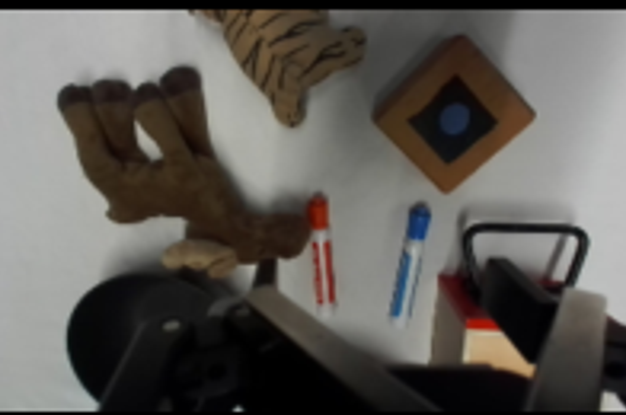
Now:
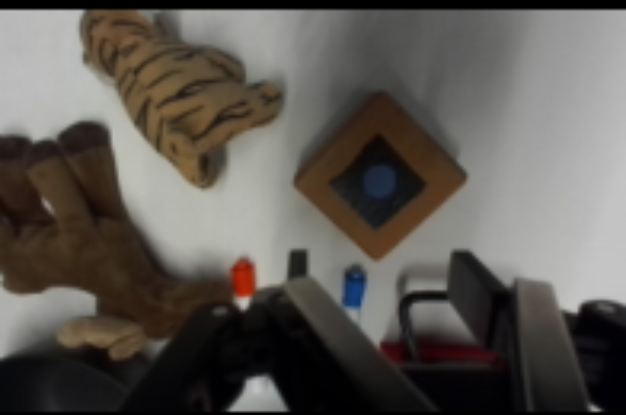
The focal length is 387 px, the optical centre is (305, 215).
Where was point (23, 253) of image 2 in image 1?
[132, 184]
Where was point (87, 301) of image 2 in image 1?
[173, 232]
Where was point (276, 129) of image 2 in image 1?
[356, 72]
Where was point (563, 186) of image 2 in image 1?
[620, 128]
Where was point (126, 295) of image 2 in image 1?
[221, 222]
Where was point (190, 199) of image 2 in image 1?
[271, 140]
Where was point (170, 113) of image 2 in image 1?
[281, 51]
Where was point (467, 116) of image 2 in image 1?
[534, 60]
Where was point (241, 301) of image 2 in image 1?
[317, 234]
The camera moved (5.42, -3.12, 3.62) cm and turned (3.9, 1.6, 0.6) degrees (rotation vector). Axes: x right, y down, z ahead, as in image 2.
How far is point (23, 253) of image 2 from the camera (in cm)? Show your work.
In image 1: (132, 184)
Lens distortion: small
With the camera's turn undone = (132, 184) rotated by (-3.9, -1.6, -0.6) degrees = (119, 212)
Parallax in x = 119 - 23 = 96 px
Pixels from centre = 119 - 305 = -186 px
Depth = (focal length * move right - pixels from centre * move ahead) / parallax = (387 * 5.42 - (-186) * 3.62) / 96 = (2097.54 - (-673.32)) / 96 = 2770.86 / 96 = 28.9 cm
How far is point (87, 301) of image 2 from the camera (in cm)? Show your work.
In image 1: (173, 232)
Lens distortion: small
With the camera's turn undone = (173, 232) rotated by (-3.9, -1.6, -0.6) degrees = (160, 260)
Parallax in x = 160 - 87 = 73 px
Pixels from centre = 160 - 305 = -145 px
Depth = (focal length * move right - pixels from centre * move ahead) / parallax = (387 * 5.42 - (-145) * 3.62) / 73 = (2097.54 - (-524.9)) / 73 = 2622.44 / 73 = 35.9 cm
